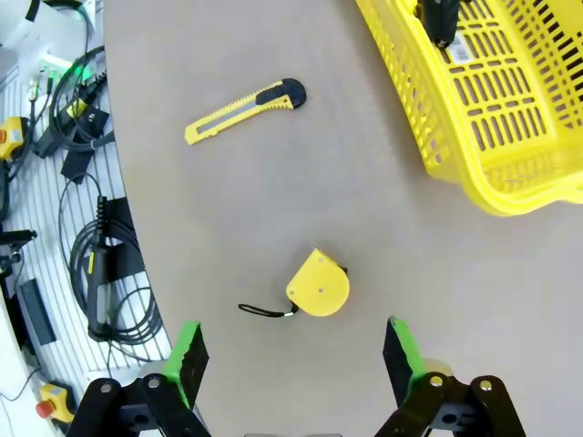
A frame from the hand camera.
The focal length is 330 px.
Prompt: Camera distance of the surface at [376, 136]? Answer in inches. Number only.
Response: 13.3

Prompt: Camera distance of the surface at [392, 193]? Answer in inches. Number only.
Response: 13.3

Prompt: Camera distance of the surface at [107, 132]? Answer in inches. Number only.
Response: 21.4

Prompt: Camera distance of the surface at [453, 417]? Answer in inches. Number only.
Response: 3.3

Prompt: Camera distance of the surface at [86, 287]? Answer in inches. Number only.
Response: 22.1

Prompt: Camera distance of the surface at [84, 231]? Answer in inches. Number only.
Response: 21.3

